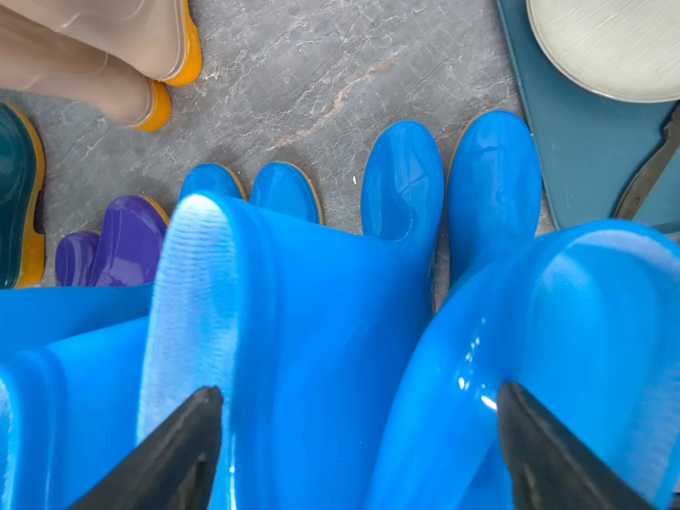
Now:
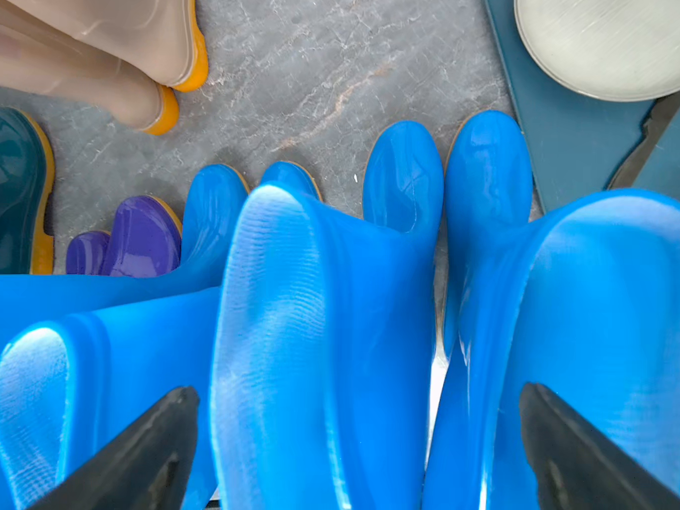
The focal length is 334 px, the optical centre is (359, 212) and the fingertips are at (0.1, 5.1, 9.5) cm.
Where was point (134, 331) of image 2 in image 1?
[93, 363]
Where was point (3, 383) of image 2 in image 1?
out of view
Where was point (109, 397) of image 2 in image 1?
[63, 438]
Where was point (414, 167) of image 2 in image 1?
[413, 170]
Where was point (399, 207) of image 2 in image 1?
[395, 212]
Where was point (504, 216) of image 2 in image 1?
[510, 227]
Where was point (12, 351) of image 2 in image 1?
out of view
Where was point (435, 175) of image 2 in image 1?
[435, 179]
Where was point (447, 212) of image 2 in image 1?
[448, 218]
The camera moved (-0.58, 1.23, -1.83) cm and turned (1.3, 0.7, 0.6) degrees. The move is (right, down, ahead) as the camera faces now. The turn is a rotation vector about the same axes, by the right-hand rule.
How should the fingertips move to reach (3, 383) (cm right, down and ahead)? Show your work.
Same point in image 1: out of view, so can't triangulate
Depth by eye ≈ 13.1 cm
Right of the camera ≈ -14.0 cm
Down from the camera ≈ 6.3 cm
From the fingertips = (right, down, depth) - fingertips = (-14.0, 6.3, 13.1) - (0.1, 5.1, 9.5) = (-14.1, 1.2, 3.6) cm
If I closed now, would that point be between the fingertips? no
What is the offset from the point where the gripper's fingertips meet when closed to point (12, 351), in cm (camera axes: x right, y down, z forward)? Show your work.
Same point in image 1: out of view, so can't triangulate
Depth by eye ≈ 13.0 cm
Right of the camera ≈ -13.6 cm
Down from the camera ≈ 5.1 cm
From the fingertips = (right, down, depth) - fingertips = (-13.6, 5.1, 13.0) - (0.1, 5.1, 9.5) = (-13.7, 0.0, 3.5) cm
If I closed now, would that point be between the fingertips? no
